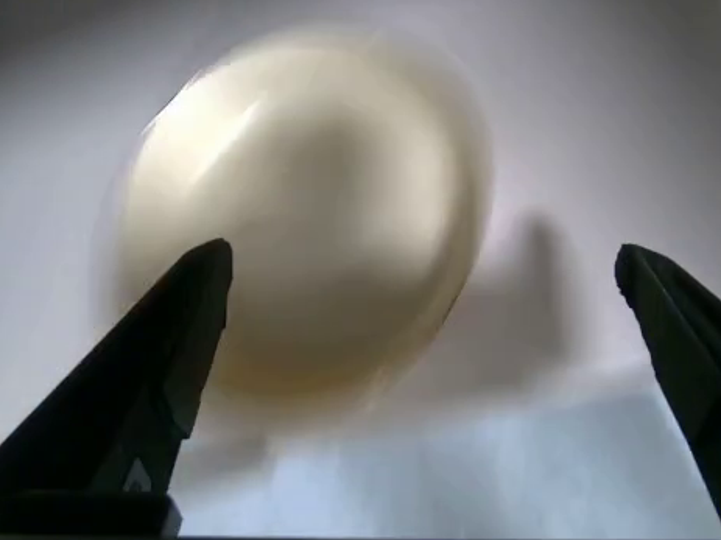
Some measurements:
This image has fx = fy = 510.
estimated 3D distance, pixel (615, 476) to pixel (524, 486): 9 centimeters
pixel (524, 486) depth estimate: 52 centimeters
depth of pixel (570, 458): 50 centimeters
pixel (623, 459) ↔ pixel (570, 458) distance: 5 centimeters
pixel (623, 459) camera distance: 49 centimeters
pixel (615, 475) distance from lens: 49 centimeters
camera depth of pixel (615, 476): 49 centimeters
